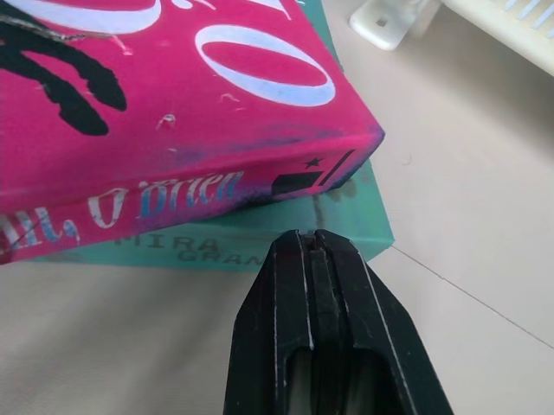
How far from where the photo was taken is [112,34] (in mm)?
79

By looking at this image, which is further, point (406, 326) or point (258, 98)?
point (258, 98)

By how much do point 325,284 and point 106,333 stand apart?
0.228ft

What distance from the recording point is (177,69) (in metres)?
0.081

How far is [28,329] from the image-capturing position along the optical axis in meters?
0.091

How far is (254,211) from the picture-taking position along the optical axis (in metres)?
0.096

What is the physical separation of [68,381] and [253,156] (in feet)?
0.255

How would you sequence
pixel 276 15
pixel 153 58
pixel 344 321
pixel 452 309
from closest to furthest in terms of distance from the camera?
pixel 344 321 → pixel 153 58 → pixel 276 15 → pixel 452 309

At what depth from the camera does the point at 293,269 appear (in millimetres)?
69

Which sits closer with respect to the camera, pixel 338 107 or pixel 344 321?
pixel 344 321

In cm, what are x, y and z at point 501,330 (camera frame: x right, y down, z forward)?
(10.1, 5.4, 14.8)

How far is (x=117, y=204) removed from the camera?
67 millimetres

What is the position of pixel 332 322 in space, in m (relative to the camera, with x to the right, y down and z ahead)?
(0.011, 0.020, 0.060)

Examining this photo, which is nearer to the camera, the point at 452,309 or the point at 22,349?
the point at 22,349

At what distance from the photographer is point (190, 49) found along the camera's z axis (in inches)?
3.44

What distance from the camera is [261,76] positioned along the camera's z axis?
0.091 meters

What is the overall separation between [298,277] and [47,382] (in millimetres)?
75

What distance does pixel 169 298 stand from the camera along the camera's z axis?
0.349 ft

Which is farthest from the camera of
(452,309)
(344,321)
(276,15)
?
(452,309)

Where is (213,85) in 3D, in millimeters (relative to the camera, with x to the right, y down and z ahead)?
(-14, -30, 84)

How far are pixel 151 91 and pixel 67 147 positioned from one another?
0.072 feet

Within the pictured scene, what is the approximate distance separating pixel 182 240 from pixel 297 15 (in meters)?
0.086

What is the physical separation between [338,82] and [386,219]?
0.051m
